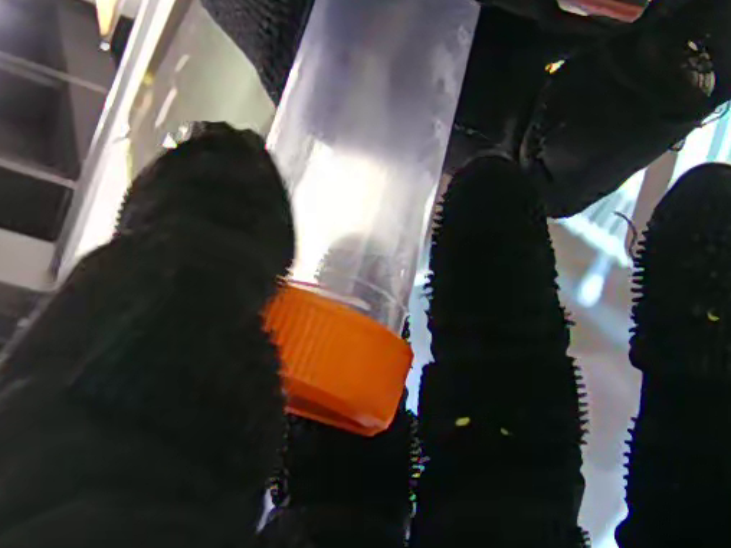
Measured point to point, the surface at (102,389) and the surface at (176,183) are 34 mm apart.
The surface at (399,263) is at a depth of 135 mm.
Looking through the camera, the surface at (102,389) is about 69 mm away.
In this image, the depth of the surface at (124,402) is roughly 69 mm.
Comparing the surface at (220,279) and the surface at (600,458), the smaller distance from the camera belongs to the surface at (220,279).
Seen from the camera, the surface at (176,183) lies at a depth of 95 mm.
